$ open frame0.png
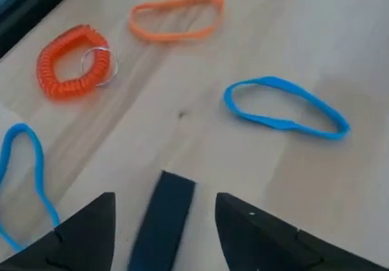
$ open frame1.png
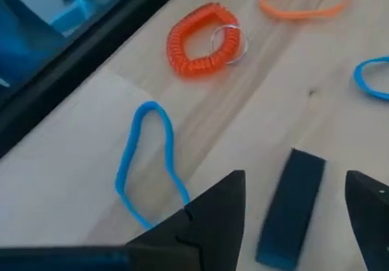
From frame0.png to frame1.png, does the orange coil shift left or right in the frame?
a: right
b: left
a

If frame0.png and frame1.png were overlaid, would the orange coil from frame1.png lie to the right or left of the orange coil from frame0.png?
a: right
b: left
a

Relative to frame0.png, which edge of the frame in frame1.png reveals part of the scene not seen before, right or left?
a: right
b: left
b

